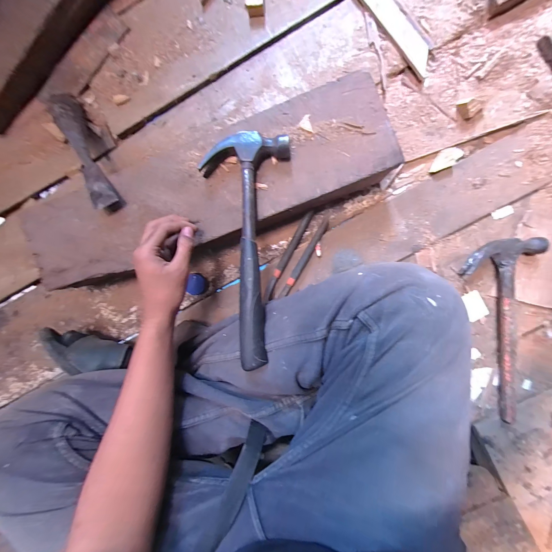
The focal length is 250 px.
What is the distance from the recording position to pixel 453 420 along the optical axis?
9.64 inches

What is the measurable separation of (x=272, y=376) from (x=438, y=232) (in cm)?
37.0

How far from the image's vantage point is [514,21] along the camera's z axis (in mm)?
406

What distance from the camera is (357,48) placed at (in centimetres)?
42.2

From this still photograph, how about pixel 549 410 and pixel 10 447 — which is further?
pixel 549 410

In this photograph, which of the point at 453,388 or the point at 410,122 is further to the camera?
the point at 410,122

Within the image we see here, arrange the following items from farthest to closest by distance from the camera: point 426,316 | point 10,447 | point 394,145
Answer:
point 394,145
point 10,447
point 426,316

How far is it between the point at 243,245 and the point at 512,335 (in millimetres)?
470

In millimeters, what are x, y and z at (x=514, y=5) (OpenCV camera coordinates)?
(378, -428, 395)

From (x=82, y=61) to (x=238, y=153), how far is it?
0.384m

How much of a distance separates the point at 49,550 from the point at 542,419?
29.43 inches

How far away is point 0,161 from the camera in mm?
572

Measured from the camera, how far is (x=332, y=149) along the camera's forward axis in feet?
1.176

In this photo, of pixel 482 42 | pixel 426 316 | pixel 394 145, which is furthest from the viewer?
pixel 482 42

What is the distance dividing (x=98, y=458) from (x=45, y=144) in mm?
540

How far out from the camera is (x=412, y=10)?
410mm

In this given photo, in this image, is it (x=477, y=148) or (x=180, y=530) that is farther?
(x=477, y=148)

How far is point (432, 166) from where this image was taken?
1.399ft

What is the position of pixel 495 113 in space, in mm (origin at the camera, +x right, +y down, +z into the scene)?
(369, -273, 421)

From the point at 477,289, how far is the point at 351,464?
374 mm

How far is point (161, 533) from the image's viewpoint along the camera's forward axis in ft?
0.905

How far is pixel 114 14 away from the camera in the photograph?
446 millimetres

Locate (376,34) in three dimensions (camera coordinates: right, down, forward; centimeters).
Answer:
(16.7, -40.2, 41.7)
